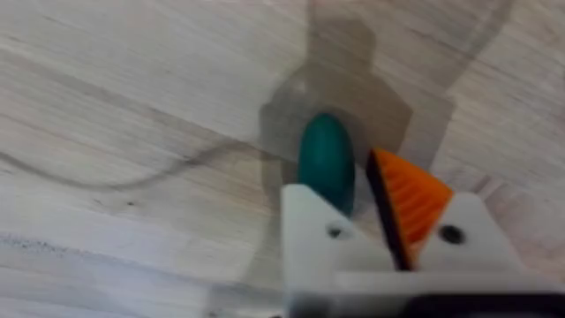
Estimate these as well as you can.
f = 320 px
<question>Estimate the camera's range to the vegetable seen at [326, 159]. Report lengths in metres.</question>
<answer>0.174 m or so.</answer>
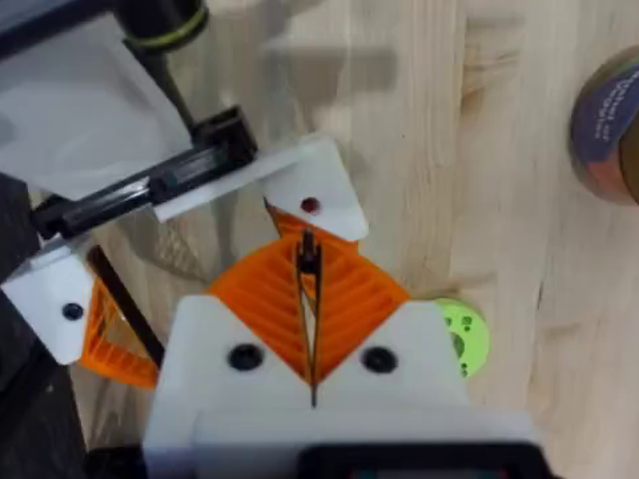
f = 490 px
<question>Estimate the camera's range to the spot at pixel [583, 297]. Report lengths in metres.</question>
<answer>0.479 m or so.</answer>
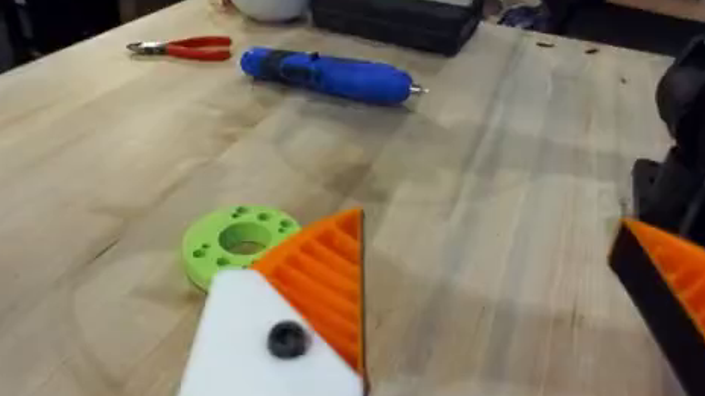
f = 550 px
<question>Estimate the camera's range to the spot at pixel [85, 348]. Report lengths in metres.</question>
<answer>0.341 m or so.</answer>
